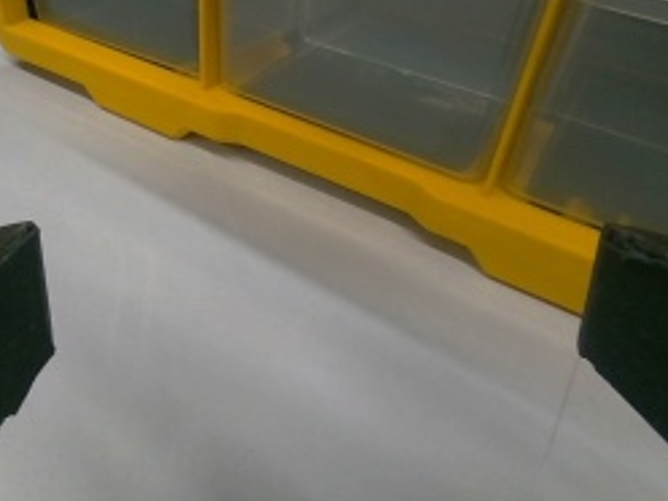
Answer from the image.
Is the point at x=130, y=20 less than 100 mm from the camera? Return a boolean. False
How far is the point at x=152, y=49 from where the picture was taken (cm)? 24.8 cm
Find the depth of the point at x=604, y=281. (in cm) 9.5 cm
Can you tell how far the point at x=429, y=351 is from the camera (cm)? 18.8 cm
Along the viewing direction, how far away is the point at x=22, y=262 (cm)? 8.2 cm
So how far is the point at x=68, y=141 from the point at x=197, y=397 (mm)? 145 mm
